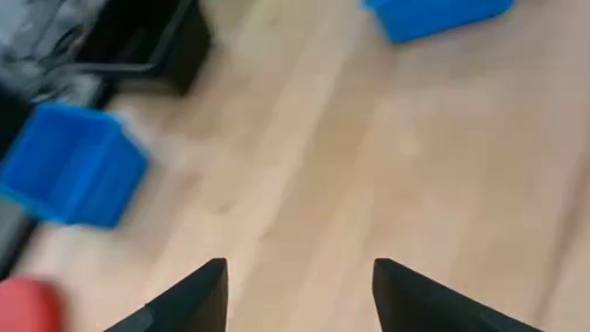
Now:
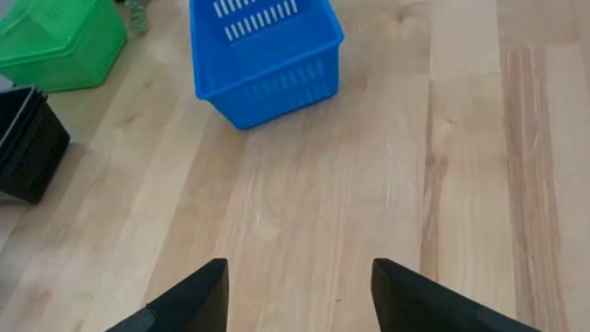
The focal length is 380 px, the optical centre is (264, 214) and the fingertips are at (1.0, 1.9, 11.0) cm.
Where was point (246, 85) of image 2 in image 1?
out of view
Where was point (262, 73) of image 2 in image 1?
out of view
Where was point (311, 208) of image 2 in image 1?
[460, 131]
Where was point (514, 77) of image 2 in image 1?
out of view
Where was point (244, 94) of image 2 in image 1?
[408, 4]
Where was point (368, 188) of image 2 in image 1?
[528, 118]
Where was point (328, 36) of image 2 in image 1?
out of view
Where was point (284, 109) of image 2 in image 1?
[445, 24]
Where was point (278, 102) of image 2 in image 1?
[441, 16]
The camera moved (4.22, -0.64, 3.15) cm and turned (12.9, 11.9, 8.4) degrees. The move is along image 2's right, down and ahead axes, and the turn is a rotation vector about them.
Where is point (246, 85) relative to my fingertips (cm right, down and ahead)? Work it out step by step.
Match in image 1: out of view, so can't triangulate
Estimated depth: about 27.3 cm
Right of the camera = (x - centre x) * depth / focal length = (246 - 264) * 27.3 / 380 = -1.3 cm
Down from the camera = (y - centre y) * depth / focal length = (85 - 214) * 27.3 / 380 = -9.3 cm
From the fingertips = (right, down, depth) - fingertips = (-1.3, -9.3, 27.3) - (1.0, 1.9, 11.0) = (-2.3, -11.2, 16.3) cm
Between the fingers? no
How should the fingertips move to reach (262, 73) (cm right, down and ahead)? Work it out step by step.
Match in image 1: out of view, so can't triangulate
Estimated depth: about 26.8 cm
Right of the camera = (x - centre x) * depth / focal length = (262 - 264) * 26.8 / 380 = -0.1 cm
Down from the camera = (y - centre y) * depth / focal length = (73 - 214) * 26.8 / 380 = -9.9 cm
From the fingertips = (right, down, depth) - fingertips = (-0.1, -9.9, 26.8) - (1.0, 1.9, 11.0) = (-1.1, -11.8, 15.8) cm
Between the fingers? no
